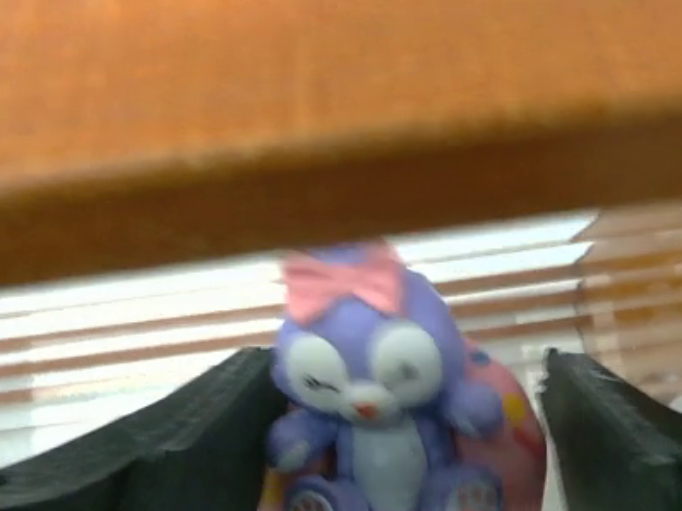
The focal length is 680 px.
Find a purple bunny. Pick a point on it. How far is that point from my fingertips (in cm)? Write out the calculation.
Where the fingertips would meet: at (403, 338), depth: about 14.9 cm
Purple bunny: at (372, 357), depth: about 10.9 cm
Ahead = object depth - fingertip depth = 10.9 - 14.9 = -4.0 cm
Right of the fingertips: about -0.4 cm
Down from the fingertips: about -0.2 cm
Distance = sqrt(ahead^2 + right^2 + down^2) = sqrt((-4.0)^2 + (-0.4)^2 + (-0.2)^2) = 4.0 cm
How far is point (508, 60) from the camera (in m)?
0.032
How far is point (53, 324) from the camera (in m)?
0.330
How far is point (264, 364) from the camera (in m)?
0.134
